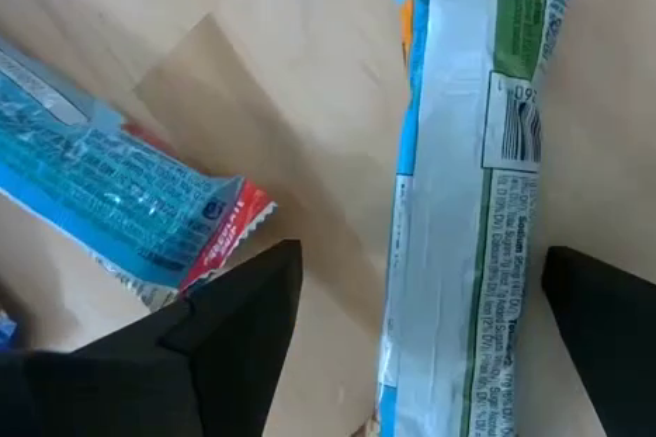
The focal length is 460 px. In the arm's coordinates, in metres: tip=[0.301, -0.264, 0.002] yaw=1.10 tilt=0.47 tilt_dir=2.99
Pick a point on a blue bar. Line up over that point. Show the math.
Blue bar: at (90, 191)
Where the gripper would land: (435, 266)
Error right in the picture ≈ -0.085 m
Error up in the picture ≈ 0.019 m
Picture right, in the arm's axes = (cos(yaw), sin(yaw)) = (cos(1.10), sin(1.10)) = (0.454, 0.891)
Picture up, in the arm's axes = (-sin(yaw), cos(yaw)) = (-0.891, 0.454)
Move = error right × picture right + error up × picture up = -0.085 × (0.454, 0.891) + 0.019 × (-0.891, 0.454) = (-0.056, -0.067) m
New position = tip + move = (0.301, -0.264) + (-0.056, -0.067) = (0.245, -0.331) m
Distance to move = √((-0.056)² + (-0.067)²) = 0.087 m
Lined up to begin with (within 0.02 m)? 0.087 ≥ 0.02, so no
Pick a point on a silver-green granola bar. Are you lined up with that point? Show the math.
Silver-green granola bar: at (462, 228)
Where the gripper would land: (435, 266)
Error right in the picture ≈ 0.007 m
Error up in the picture ≈ 0.009 m
Picture right, in the arm's axes = (cos(yaw), sin(yaw)) = (cos(1.10), sin(1.10)) = (0.454, 0.891)
Picture up, in the arm's axes = (-sin(yaw), cos(yaw)) = (-0.891, 0.454)
Move = error right × picture right + error up × picture up = 0.007 × (0.454, 0.891) + 0.009 × (-0.891, 0.454) = (-0.005, 0.010) m
New position = tip + move = (0.301, -0.264) + (-0.005, 0.010) = (0.296, -0.254) m
Distance to move = √((-0.005)² + 0.010²) = 0.011 m
Lined up (within 0.02 m)? 0.011 < 0.02, so yes
